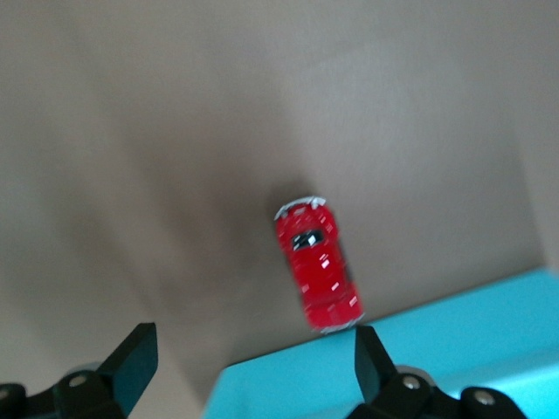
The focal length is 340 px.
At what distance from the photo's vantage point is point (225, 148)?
26.0 cm

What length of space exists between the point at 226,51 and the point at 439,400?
9.40 inches

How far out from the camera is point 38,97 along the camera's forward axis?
25.6cm

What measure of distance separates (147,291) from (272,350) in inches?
4.87

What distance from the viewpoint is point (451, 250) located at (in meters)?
0.275

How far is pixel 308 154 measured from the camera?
0.259 m

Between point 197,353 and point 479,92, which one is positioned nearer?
point 479,92

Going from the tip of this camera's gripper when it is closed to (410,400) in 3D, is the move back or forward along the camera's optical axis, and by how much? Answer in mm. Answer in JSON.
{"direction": "back", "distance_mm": 67}

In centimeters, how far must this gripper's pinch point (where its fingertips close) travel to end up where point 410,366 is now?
12.4

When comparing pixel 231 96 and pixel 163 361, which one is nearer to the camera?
pixel 231 96

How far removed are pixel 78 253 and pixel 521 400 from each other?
335mm

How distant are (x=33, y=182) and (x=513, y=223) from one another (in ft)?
1.277

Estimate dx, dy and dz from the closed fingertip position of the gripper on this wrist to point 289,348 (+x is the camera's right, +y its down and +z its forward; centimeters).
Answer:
(1.8, 6.4, 13.8)

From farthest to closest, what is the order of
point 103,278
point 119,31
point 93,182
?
point 103,278 > point 93,182 > point 119,31

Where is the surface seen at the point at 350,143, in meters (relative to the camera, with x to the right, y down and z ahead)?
(0.052, -0.051, 0.256)

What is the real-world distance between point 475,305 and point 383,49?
206mm

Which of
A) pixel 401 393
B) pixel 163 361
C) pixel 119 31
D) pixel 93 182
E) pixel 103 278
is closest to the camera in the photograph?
pixel 401 393

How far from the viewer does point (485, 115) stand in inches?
9.70

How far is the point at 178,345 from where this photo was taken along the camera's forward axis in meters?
0.310

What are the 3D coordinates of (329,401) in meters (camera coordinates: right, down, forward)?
(0.032, 0.127, 0.225)

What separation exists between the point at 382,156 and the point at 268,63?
0.109 m

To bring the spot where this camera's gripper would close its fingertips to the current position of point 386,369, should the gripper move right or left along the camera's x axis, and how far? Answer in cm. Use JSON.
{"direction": "right", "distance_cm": 4.6}

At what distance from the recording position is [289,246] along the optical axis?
251mm

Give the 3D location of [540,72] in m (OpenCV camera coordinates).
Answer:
(0.183, -0.098, 0.237)

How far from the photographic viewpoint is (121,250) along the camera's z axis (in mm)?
287

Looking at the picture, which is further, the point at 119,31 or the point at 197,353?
the point at 197,353

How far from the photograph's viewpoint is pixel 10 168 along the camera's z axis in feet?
0.892
